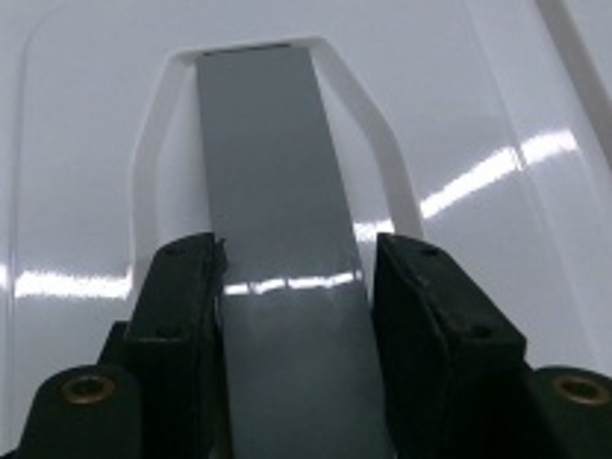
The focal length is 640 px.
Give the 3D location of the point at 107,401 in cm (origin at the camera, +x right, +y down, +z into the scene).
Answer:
(-2.1, 1.8, 6.4)

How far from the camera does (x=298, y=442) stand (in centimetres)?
8.9

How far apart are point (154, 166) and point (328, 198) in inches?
1.83

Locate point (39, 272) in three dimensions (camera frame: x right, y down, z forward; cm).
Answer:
(-5.4, 0.9, 12.4)

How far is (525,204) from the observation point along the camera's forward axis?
136mm

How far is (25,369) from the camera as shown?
115 mm

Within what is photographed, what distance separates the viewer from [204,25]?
0.489 feet

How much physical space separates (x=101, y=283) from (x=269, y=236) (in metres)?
0.041

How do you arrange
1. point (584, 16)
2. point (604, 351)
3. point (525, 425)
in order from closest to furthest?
point (525, 425) < point (604, 351) < point (584, 16)

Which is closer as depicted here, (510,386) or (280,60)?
(510,386)

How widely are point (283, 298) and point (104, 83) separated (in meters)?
0.075

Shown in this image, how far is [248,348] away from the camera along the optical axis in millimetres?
94

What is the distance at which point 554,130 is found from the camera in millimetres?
144

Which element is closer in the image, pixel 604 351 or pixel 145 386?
pixel 145 386

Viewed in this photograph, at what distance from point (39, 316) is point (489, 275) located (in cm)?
8.8

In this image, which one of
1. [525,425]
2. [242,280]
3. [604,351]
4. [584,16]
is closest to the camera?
[525,425]

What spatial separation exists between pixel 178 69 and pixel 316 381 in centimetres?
8.5

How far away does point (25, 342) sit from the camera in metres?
0.117

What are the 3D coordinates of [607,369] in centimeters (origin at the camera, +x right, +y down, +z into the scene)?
(5.5, 2.6, 12.2)

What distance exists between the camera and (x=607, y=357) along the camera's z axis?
0.405 ft

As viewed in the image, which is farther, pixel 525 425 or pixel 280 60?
pixel 280 60

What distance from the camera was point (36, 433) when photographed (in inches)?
2.30

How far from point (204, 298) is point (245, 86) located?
6.6cm
